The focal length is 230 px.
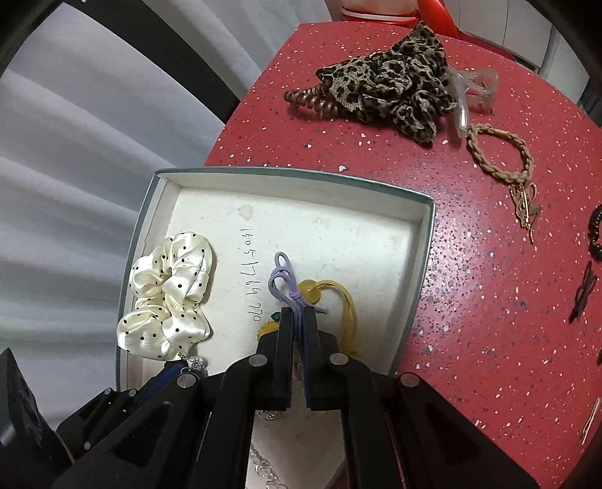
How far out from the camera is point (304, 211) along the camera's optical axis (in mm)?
146

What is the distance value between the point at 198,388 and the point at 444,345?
0.126 m

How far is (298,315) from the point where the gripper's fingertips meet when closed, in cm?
1.2

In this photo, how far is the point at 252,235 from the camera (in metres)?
0.157

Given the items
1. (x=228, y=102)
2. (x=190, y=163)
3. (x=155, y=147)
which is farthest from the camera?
(x=228, y=102)

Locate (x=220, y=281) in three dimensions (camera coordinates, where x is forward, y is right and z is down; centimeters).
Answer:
(16.1, -5.4, 1.9)

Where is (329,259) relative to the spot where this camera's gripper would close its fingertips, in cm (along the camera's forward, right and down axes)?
(0.6, 2.0, -3.4)

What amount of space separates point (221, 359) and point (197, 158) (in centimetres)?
35.2

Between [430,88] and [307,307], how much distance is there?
16.0cm

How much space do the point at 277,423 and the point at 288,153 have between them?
19.6 cm

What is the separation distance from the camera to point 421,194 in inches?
3.58

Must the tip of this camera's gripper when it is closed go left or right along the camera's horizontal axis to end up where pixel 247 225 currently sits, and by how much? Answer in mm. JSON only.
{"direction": "left", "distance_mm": 35}

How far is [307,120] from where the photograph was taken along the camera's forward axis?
16.4cm

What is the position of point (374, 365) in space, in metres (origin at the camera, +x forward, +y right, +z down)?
(0.116, 0.045, 0.062)

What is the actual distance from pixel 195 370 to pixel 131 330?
0.193ft

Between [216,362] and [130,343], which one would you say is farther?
[216,362]

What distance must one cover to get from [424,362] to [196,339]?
0.150 metres

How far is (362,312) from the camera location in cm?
12.4

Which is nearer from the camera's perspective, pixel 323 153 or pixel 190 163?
pixel 323 153

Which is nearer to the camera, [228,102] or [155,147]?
[155,147]

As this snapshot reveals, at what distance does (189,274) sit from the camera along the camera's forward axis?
144 mm

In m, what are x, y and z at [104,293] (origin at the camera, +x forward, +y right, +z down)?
(0.287, -0.319, 0.063)

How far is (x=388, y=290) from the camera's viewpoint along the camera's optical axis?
12.1cm

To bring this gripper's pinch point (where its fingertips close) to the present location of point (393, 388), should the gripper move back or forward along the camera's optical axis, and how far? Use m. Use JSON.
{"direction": "back", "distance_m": 0.068}

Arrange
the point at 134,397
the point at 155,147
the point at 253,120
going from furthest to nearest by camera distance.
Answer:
the point at 155,147 → the point at 253,120 → the point at 134,397

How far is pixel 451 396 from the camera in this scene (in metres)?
0.096

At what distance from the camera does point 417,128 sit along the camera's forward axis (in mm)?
119
